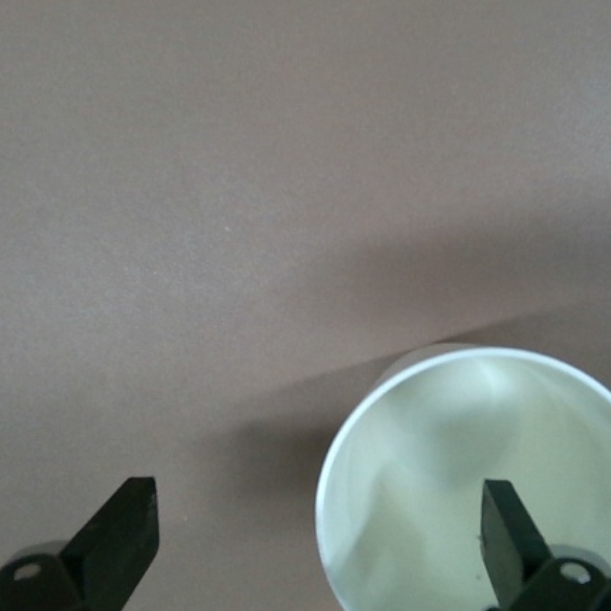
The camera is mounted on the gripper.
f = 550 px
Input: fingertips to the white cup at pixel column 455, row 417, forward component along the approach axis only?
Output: Roughly 3.6 centimeters.
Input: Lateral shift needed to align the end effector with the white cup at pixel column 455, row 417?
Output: For the white cup at pixel column 455, row 417: 4.7 centimeters to the right.
